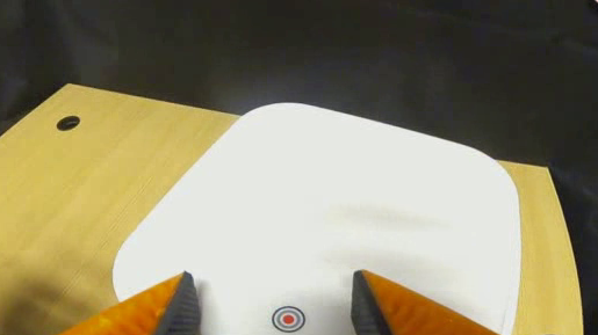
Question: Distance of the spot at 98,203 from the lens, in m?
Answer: 0.525 metres.

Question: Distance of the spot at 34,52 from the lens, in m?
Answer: 0.579 metres.

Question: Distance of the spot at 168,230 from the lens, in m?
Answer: 0.187 metres.

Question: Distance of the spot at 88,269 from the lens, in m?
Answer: 0.440 metres.

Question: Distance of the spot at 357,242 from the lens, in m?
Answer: 0.186 metres.

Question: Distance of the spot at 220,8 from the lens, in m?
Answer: 0.472 metres.

